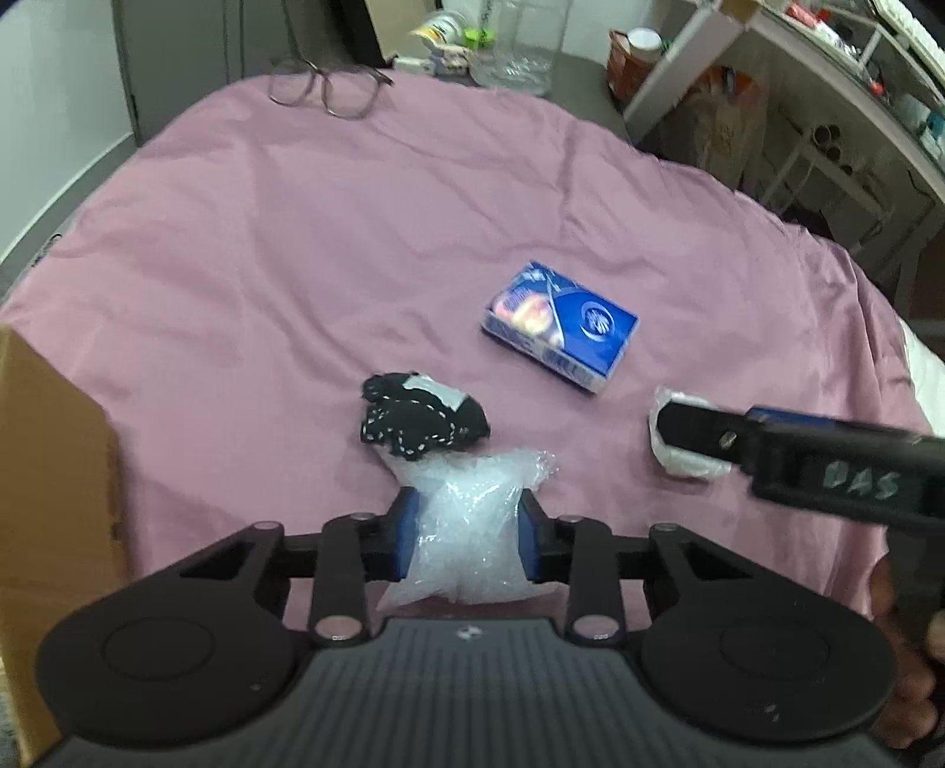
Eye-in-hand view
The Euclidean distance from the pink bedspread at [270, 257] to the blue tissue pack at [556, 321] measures 16.7 centimetres.
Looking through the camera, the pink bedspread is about 23.2 centimetres away.
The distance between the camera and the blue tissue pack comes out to 22.0 centimetres.
